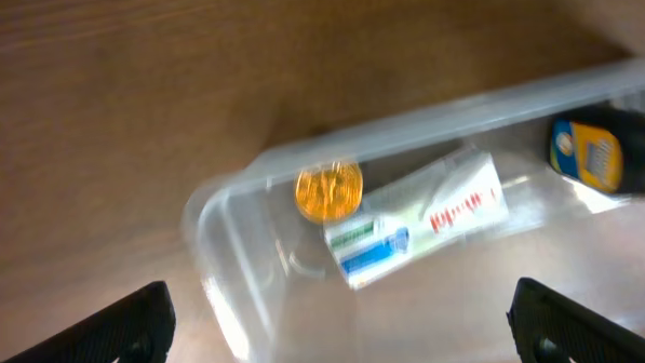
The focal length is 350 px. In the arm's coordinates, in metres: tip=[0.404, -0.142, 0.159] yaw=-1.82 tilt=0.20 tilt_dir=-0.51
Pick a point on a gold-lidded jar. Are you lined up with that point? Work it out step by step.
Gold-lidded jar: pixel (328, 186)
Going straight down, the gripper lands at: (334, 182)
Gap right in the picture ≈ -0.004 m
Gap up in the picture ≈ -0.002 m
Picture right, in the arm's axes = (cos(yaw), sin(yaw)) = (cos(-1.82), sin(-1.82)) = (-0.247, -0.969)
Picture up, in the arm's axes = (-sin(yaw), cos(yaw)) = (0.969, -0.247)
Move = gap right × picture right + gap up × picture up = -0.004 × (-0.247, -0.969) + (-0.002) × (0.969, -0.247) = (-0.001, 0.004) m
New position = tip + move = (0.404, -0.142) + (-0.001, 0.004) = (0.403, -0.138) m
Distance to move = √((-0.001)² + 0.004²) = 0.004 m
Lined up (within 0.02 m)? 0.004 < 0.02, so yes
